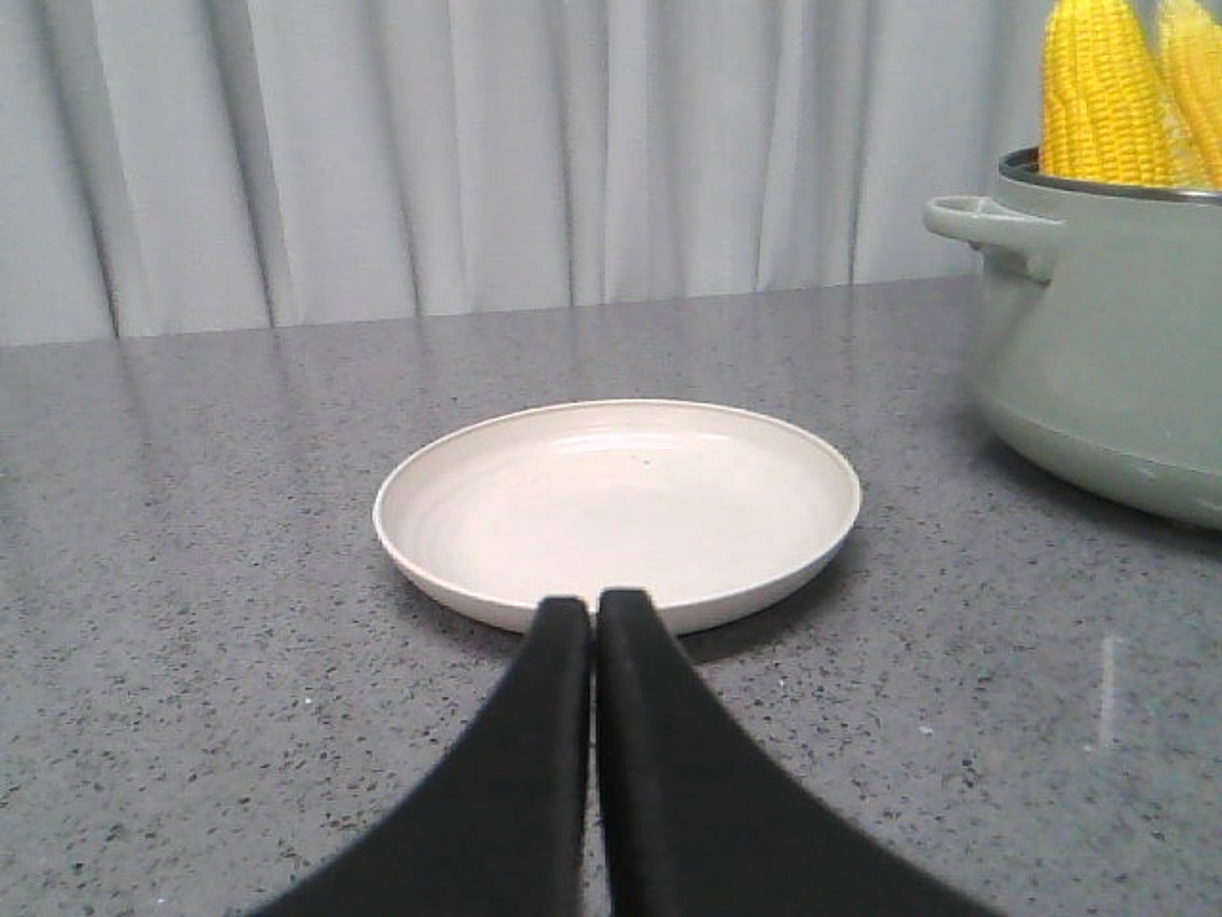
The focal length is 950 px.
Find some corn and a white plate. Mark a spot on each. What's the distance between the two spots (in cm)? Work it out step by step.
Corn: at (1108, 96), depth ≈ 40.6 cm
White plate: at (615, 499), depth ≈ 42.6 cm
Offset across the image ≈ 26.9 cm
Depth offset = 42.6 - 40.6 = 2.0 cm
Distance = √(offset across the image² + depth offset²) = √(26.9² + 2.0²) = 27.0 cm
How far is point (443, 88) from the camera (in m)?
0.74
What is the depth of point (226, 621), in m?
0.36
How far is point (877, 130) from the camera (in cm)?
77.7
